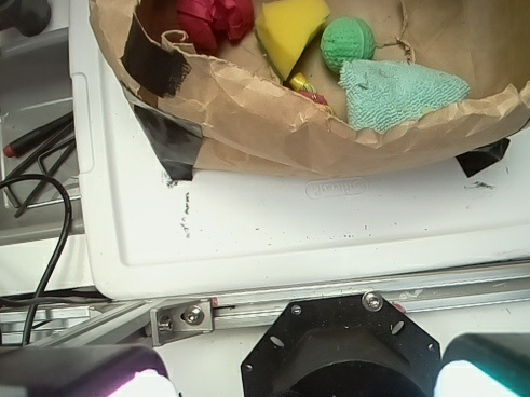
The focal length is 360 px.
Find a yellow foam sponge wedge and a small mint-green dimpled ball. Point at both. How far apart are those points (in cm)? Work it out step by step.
Yellow foam sponge wedge: pixel (287, 23), depth: about 24.8 cm
Small mint-green dimpled ball: pixel (348, 39), depth: about 24.7 cm
Gap across the image: about 4.5 cm
Depth gap = 24.8 - 24.7 = 0.1 cm
Total distance = sqrt(gap across the image^2 + depth gap^2) = sqrt(4.5^2 + 0.1^2) = 4.5 cm
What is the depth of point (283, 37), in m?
0.248
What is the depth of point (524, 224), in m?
0.278
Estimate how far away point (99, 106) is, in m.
0.288
